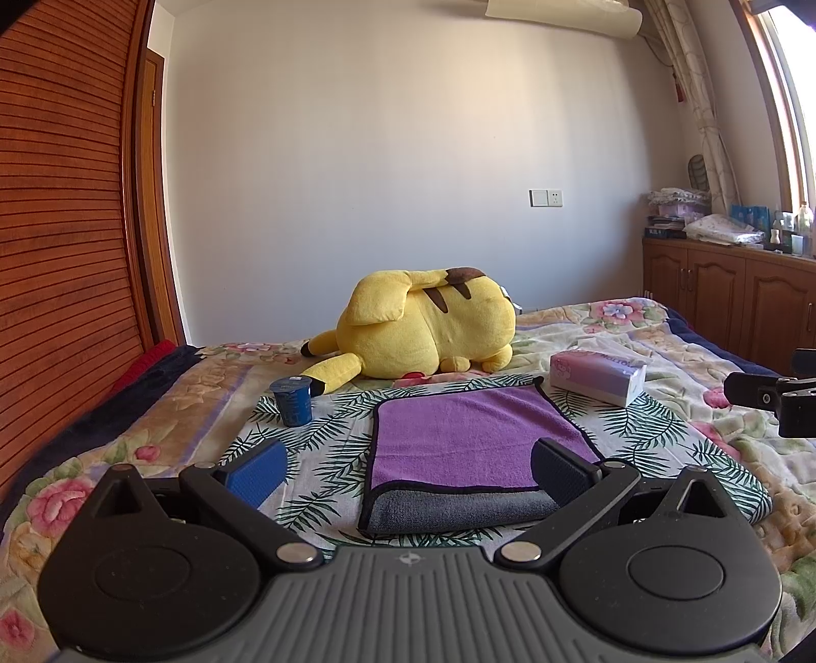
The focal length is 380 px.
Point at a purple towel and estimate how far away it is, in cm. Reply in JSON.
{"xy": [459, 444], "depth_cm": 47.6}
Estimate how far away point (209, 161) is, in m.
1.494
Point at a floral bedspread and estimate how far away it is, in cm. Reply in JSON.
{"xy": [153, 434], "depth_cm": 51.7}
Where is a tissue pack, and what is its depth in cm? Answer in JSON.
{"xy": [597, 375], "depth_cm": 54.6}
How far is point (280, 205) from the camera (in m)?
1.593
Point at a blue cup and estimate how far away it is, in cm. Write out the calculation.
Position in the image: (292, 403)
Edges: (290, 377), (292, 427)
Size in the image = sqrt((292 - 290)^2 + (427 - 377)^2) = 50 px
Actual size ≈ 7.8 cm
Distance = focal length * actual size / size in the image = 380 * 7.8 / 50 = 59.3 cm
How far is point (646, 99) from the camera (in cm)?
143.2
